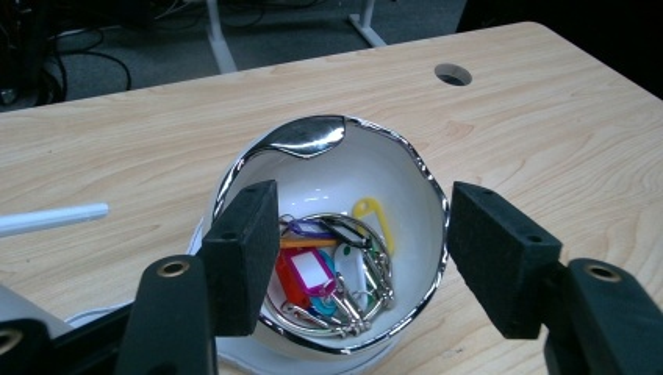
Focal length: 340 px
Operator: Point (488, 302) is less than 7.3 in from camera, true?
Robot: yes
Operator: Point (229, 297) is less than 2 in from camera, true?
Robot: no
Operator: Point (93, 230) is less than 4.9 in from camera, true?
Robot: no
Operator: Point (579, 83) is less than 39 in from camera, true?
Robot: yes
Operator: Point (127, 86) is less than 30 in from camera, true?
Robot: no
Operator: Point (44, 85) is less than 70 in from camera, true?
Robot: yes
